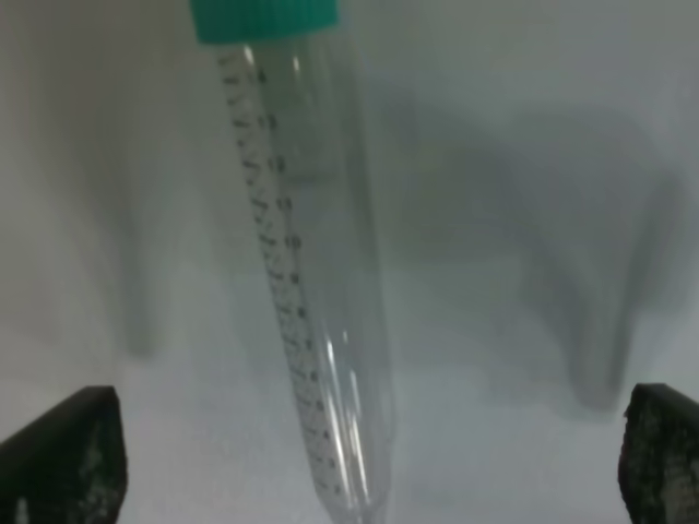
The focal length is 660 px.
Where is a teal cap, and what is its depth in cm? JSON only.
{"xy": [222, 21], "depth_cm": 10.5}
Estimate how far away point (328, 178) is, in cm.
12.0
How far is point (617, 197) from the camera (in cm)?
12.0
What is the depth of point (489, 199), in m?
0.121
